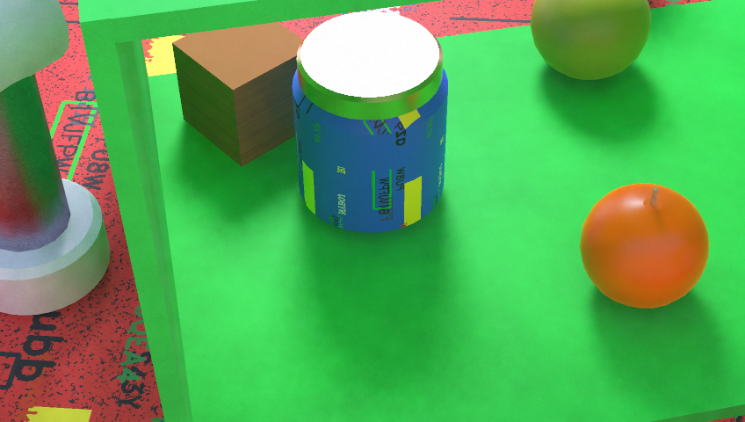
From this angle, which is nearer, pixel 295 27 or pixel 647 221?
pixel 647 221

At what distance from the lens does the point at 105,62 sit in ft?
1.237

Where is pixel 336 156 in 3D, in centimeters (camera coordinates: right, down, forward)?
(-1.9, -2.8, 63.1)

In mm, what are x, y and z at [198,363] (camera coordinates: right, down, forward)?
(-85, 75, 611)

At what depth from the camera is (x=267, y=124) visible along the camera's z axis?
70.7 cm

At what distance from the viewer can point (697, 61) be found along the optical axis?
77.7 centimetres

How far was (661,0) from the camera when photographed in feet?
2.750

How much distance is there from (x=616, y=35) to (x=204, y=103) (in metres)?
0.241

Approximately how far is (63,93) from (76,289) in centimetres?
17.8

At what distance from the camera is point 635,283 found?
1.969 ft

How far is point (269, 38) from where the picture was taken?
70.3cm

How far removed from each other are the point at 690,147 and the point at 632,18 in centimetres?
8.2

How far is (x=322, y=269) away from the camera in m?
0.654

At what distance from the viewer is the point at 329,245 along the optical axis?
66.7 cm

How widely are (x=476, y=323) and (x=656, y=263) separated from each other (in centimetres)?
9.5

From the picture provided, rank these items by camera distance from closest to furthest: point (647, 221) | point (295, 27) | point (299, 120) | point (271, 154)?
point (647, 221)
point (299, 120)
point (271, 154)
point (295, 27)

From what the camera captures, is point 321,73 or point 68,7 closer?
point 321,73
